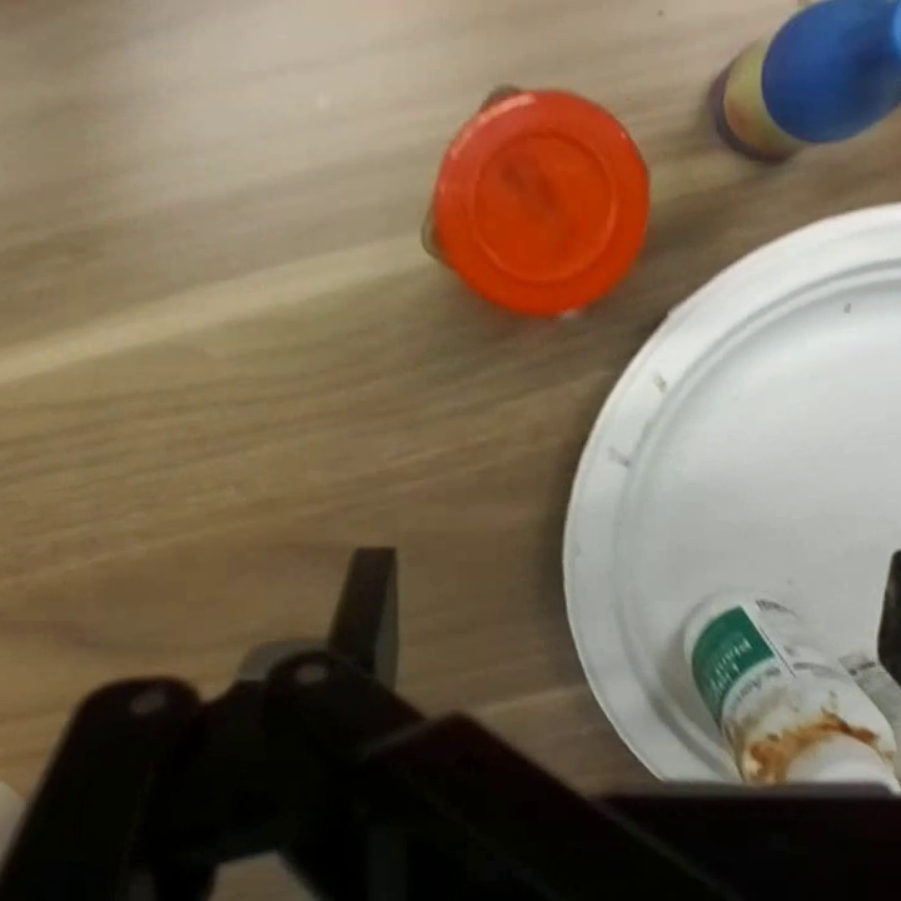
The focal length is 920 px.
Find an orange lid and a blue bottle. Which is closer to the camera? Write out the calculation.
Orange lid: at (542, 189), depth: about 18.4 cm
Blue bottle: at (814, 83), depth: about 20.8 cm
Compare the depths: 18.4 < 20.8
Answer: orange lid
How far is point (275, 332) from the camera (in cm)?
29.8
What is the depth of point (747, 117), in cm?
24.8
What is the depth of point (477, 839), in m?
0.081
